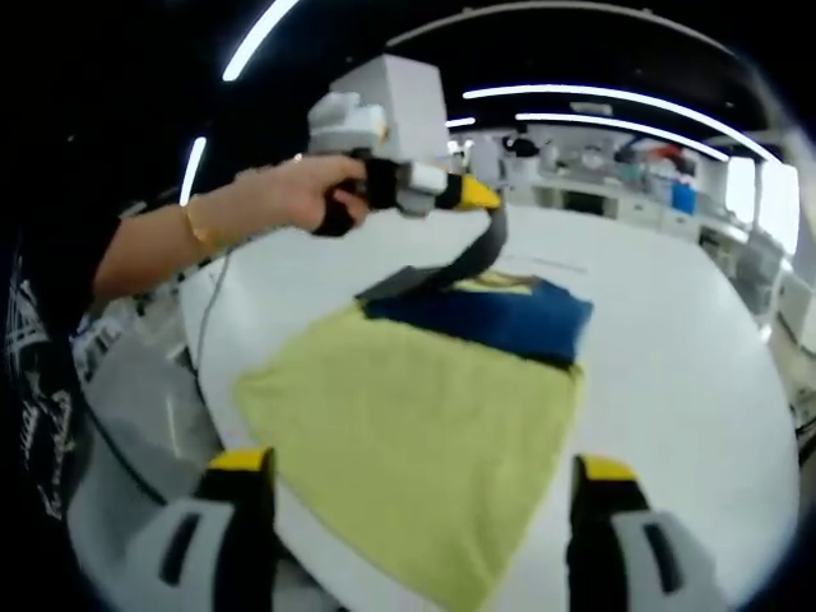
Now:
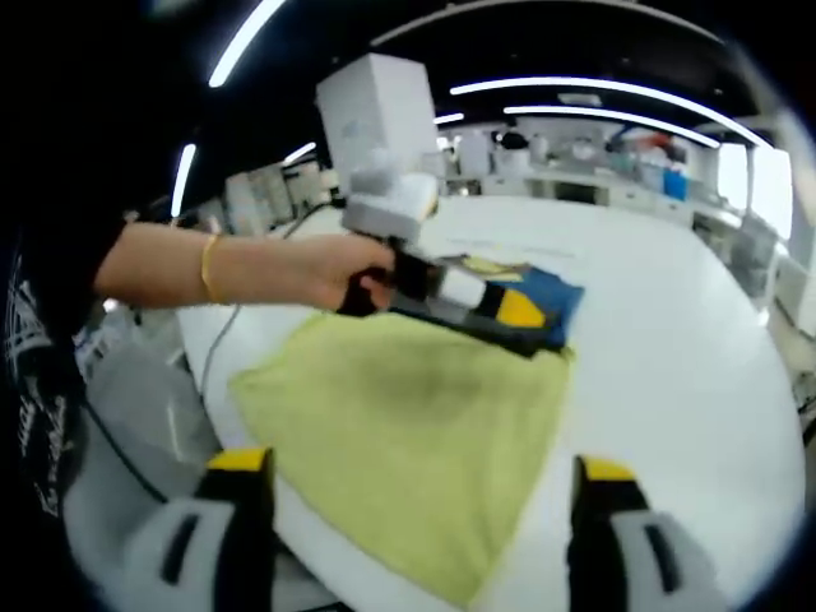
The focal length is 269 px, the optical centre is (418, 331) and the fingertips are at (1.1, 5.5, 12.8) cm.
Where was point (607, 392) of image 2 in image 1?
[613, 410]
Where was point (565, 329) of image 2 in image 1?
[573, 345]
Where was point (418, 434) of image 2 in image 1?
[422, 444]
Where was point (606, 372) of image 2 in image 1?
[612, 390]
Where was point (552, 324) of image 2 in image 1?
[560, 339]
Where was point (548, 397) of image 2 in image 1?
[555, 413]
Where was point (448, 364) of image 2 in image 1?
[453, 375]
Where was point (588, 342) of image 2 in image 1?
[595, 358]
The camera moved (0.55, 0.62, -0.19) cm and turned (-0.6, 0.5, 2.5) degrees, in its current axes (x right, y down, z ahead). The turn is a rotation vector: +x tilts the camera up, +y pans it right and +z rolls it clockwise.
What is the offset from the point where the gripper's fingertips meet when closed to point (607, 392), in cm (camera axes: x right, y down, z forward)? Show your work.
Same point in image 1: (613, 410)
Lens distortion: too large to triangulate
Estimated depth ≈ 19.7 cm
Right of the camera ≈ 17.3 cm
Down from the camera ≈ 5.5 cm
Offset = (right, down, depth) - fingertips = (17.3, 5.5, 19.7) - (1.1, 5.5, 12.8) = (16.2, 0.0, 6.9) cm
Would the fingertips close on that exact spot? no
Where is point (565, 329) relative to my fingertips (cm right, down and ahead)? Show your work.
Same point in image 1: (573, 345)
Lens distortion: too large to triangulate
Estimated depth ≈ 26.3 cm
Right of the camera ≈ 16.1 cm
Down from the camera ≈ -0.2 cm
Offset = (right, down, depth) - fingertips = (16.1, -0.2, 26.3) - (1.1, 5.5, 12.8) = (15.0, -5.7, 13.5) cm
Would the fingertips close on that exact spot? no
